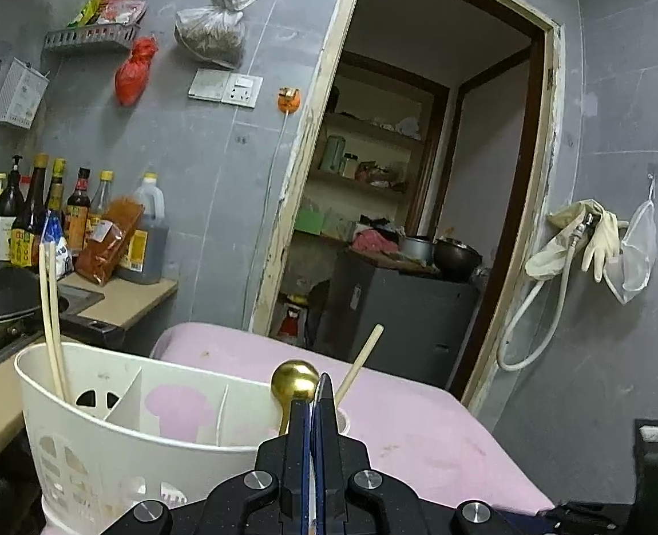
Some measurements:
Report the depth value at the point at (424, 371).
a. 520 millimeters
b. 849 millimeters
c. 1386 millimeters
c.

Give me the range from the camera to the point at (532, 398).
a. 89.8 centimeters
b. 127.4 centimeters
a.

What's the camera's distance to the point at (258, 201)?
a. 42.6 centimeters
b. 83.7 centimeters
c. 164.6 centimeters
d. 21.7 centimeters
b.

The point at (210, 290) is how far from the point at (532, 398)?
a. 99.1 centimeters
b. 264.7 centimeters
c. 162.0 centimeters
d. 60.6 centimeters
a.

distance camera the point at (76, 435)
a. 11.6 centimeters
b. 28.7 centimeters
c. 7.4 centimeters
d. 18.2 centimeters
a.

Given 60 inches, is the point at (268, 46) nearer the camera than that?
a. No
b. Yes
b.

